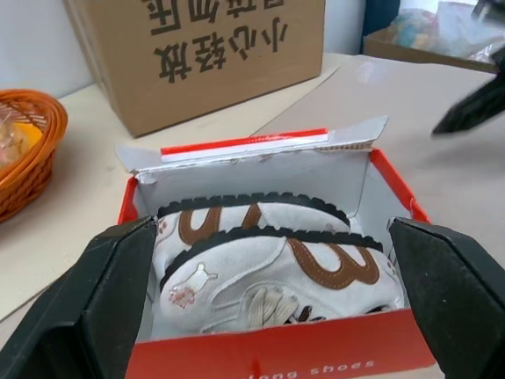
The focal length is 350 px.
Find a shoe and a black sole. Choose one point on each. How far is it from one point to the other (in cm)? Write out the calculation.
Shoe: pixel (241, 280), depth ~ 19.3 cm
Black sole: pixel (221, 237), depth ~ 21.0 cm
Gap in the image plane ~ 2.6 cm
Depth gap = 21.0 - 19.3 = 1.7 cm
Straight-line distance = sqrt(gap in the image plane**2 + depth gap**2) = sqrt(2.6**2 + 1.7**2) = 3.1 cm
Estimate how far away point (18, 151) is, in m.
0.384
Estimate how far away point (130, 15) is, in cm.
39.3
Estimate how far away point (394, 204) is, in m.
0.238
